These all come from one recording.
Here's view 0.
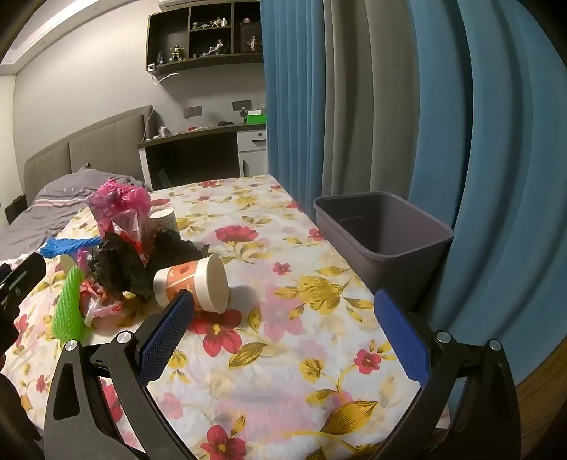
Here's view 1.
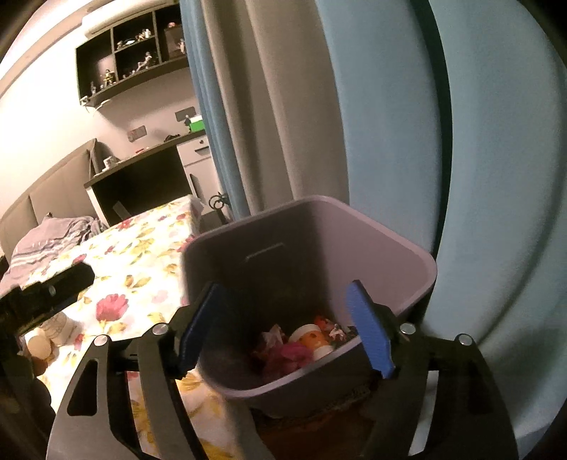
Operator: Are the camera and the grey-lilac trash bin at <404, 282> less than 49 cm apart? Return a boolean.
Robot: True
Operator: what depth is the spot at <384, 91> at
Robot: 14.9 cm.
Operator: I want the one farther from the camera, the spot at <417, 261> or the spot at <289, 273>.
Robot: The spot at <289, 273>.
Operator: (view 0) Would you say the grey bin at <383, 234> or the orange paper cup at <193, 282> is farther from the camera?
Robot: The grey bin.
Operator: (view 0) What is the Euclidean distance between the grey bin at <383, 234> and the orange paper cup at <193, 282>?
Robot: 47.3 cm.
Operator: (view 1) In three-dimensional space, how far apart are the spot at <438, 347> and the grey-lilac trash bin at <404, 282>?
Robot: 16.3 cm.
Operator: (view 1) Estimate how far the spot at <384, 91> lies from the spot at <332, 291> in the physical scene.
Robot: 34.2 cm.
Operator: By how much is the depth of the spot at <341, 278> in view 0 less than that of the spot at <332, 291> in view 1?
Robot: 9.6 cm.
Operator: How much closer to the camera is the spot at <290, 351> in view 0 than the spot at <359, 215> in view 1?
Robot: 6.0 cm.
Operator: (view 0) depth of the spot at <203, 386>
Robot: 16.1 cm.
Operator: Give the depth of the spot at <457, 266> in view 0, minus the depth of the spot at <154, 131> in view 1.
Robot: -116.9 cm.
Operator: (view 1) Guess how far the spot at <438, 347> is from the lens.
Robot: 6.0 cm.
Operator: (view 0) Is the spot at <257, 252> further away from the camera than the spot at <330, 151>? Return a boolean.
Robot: False
